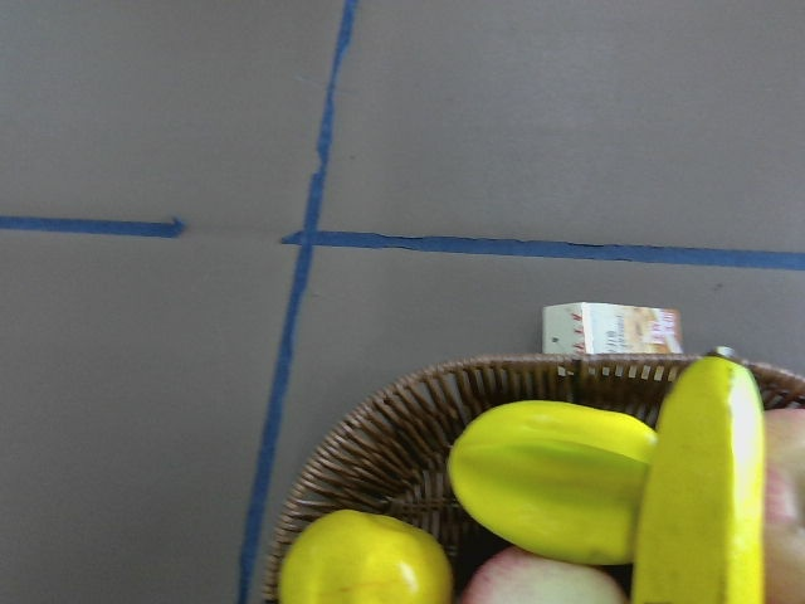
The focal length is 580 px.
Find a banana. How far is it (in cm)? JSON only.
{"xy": [699, 521], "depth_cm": 15.6}
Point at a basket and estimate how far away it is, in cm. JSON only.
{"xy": [381, 462], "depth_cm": 28.2}
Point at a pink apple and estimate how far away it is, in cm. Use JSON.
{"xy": [516, 578], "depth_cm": 21.1}
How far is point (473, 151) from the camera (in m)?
0.366
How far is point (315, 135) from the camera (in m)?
0.383
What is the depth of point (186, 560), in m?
0.321
